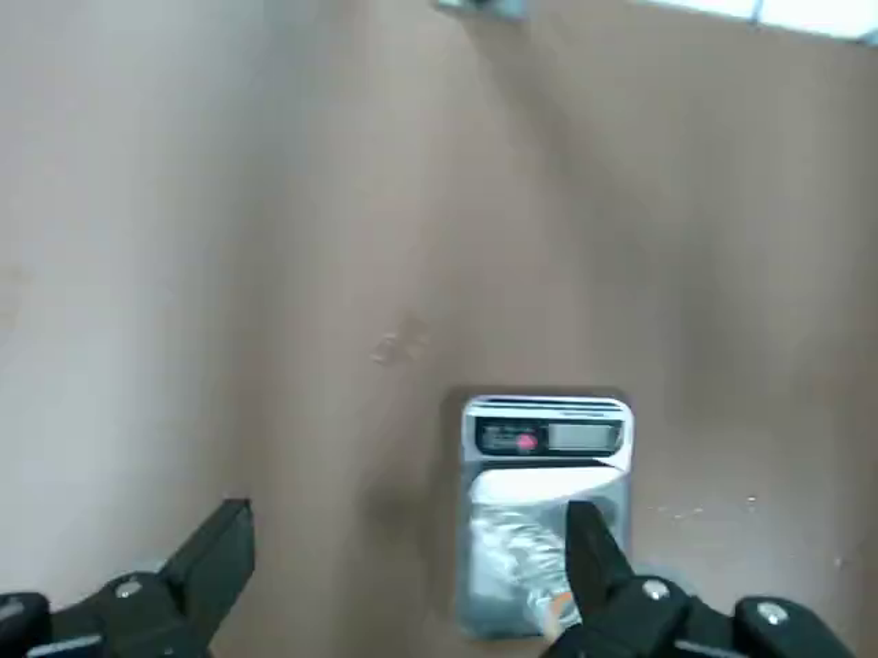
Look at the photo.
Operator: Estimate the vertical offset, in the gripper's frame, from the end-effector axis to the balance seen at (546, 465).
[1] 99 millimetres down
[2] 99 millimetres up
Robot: [1] 99 millimetres down
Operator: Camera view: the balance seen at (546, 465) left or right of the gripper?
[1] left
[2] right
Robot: [2] right
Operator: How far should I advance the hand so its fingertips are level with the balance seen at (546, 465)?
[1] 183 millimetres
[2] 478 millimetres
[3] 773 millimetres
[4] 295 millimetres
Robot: [4] 295 millimetres
